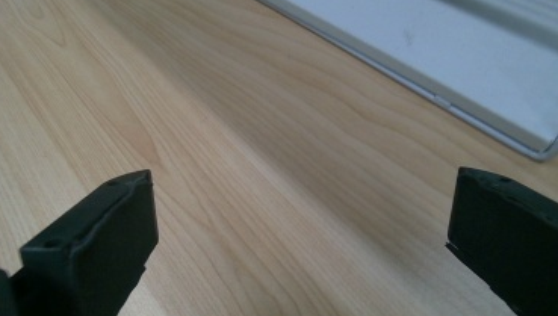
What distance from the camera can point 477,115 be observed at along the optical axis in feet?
0.609

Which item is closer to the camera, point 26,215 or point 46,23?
point 26,215

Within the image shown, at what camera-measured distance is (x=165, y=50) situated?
235 mm

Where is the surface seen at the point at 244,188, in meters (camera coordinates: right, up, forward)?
(-0.019, -0.016, 0.175)

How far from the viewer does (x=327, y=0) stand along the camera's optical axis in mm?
240

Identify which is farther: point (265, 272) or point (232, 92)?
point (232, 92)

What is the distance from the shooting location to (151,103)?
20.9 cm

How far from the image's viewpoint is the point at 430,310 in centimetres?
14.1

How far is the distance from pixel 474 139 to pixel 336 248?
0.335ft

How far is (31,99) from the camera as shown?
0.703ft

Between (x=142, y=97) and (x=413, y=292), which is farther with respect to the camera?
(x=142, y=97)

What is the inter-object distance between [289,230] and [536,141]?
0.447 ft

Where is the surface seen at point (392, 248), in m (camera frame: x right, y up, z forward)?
(0.053, -0.043, 0.155)

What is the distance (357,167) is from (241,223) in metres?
0.069

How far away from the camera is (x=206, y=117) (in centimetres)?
20.1

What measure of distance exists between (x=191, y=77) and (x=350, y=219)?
138 mm

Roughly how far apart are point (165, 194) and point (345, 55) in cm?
14.8

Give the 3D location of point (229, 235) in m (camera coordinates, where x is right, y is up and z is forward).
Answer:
(-0.025, -0.038, 0.162)

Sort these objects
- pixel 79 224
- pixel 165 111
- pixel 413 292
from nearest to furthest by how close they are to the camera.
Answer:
pixel 79 224 < pixel 413 292 < pixel 165 111

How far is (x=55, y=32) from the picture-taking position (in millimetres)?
253

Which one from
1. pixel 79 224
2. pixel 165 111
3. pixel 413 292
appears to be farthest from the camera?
pixel 165 111

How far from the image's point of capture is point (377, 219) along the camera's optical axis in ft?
0.535

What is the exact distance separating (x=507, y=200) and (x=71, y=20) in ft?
1.020
